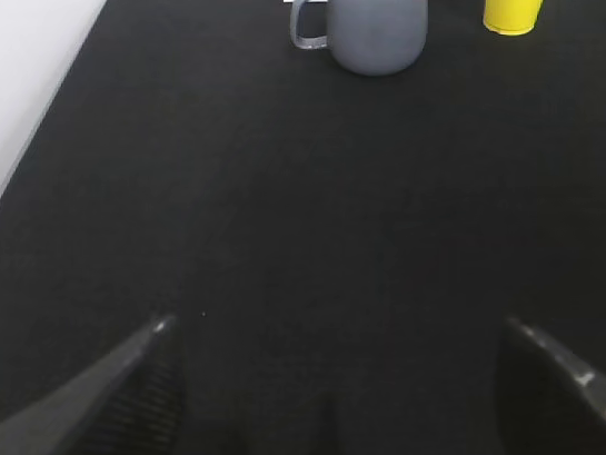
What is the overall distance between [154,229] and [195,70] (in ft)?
0.628

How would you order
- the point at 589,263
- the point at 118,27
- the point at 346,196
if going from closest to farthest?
the point at 589,263 < the point at 346,196 < the point at 118,27

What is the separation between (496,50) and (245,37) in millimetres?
238

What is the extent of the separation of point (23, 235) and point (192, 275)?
0.127 m

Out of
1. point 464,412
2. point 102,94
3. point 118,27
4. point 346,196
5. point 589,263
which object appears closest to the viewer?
point 464,412

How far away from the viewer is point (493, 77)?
1.510 feet

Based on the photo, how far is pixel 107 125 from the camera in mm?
455

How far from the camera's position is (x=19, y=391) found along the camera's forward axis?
30.6 centimetres

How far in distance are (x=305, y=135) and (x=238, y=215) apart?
0.094 m

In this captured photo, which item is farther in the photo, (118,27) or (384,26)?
(118,27)

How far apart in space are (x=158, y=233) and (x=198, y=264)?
0.137 ft

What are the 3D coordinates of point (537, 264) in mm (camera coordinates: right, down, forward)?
(143, 22, 330)

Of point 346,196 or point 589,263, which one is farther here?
point 346,196

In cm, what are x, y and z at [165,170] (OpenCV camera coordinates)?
(-10.3, -4.3, 41.3)

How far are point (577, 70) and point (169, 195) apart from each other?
1.159 ft

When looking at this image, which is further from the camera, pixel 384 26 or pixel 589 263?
pixel 384 26

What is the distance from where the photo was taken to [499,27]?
504mm

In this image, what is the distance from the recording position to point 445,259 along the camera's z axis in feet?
1.108

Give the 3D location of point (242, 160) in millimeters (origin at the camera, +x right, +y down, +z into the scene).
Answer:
(-45, -51, 414)

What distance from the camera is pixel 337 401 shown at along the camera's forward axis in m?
0.286

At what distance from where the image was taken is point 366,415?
11.01 inches

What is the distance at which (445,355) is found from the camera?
0.297m

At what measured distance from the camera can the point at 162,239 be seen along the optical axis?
36.8 cm
